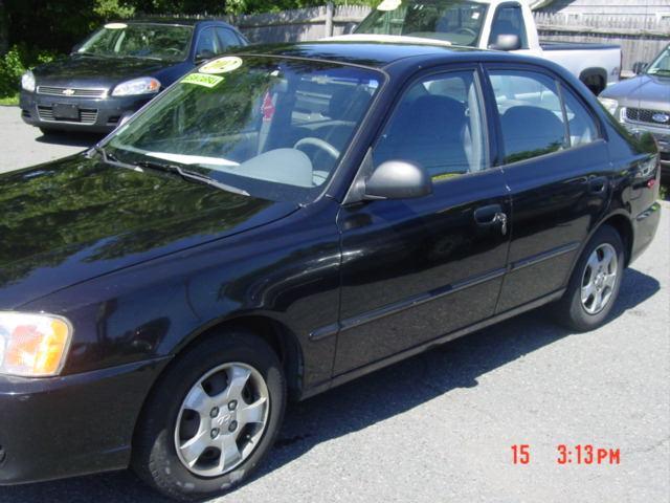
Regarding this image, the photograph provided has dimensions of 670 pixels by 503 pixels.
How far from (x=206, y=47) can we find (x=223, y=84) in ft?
24.0

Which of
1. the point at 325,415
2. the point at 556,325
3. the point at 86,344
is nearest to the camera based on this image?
the point at 86,344

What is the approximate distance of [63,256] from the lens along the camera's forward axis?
10.1 feet

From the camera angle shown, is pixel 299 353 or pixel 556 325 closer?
pixel 299 353

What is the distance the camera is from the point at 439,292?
4062mm

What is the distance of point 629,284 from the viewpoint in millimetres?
6504

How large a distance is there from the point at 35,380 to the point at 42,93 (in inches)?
327

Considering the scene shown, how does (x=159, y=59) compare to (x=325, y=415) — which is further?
(x=159, y=59)

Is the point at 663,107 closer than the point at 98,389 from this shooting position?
No

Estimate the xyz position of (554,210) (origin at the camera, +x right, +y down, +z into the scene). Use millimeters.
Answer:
(1182, -223, 4660)

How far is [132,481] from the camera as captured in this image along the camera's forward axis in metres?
3.43

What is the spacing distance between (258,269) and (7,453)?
1.07 meters

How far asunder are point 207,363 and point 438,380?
1768 millimetres

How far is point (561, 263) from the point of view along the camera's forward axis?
192 inches

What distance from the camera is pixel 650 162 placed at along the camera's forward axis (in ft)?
18.3

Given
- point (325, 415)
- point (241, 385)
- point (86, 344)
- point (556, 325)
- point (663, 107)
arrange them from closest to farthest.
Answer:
point (86, 344) → point (241, 385) → point (325, 415) → point (556, 325) → point (663, 107)

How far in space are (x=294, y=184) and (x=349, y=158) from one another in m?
0.26

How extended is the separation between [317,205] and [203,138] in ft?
2.91

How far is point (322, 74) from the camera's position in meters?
4.14

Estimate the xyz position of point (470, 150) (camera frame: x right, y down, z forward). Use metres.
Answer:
(0.67, -0.50, 4.30)

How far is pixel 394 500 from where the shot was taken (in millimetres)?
3467

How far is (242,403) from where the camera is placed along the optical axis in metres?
3.37

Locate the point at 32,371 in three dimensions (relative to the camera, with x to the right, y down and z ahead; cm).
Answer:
(-97, 39, 278)
